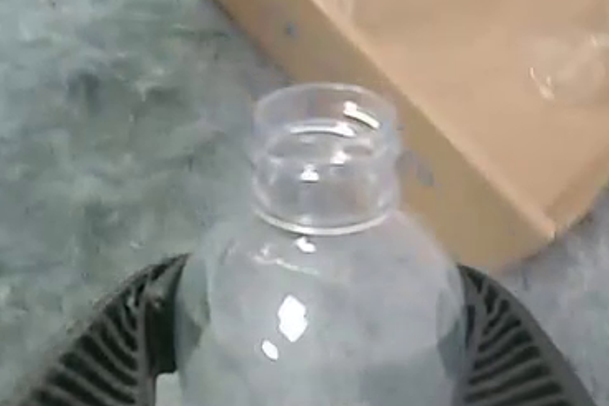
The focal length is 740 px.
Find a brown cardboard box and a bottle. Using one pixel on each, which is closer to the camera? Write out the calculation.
Brown cardboard box: pixel (540, 152), depth ≈ 29.7 cm
Bottle: pixel (321, 325), depth ≈ 11.2 cm
Compare the depths: 11.2 < 29.7
Answer: bottle
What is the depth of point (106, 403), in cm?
9.4
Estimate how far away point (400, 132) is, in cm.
24.3
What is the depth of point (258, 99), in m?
0.283
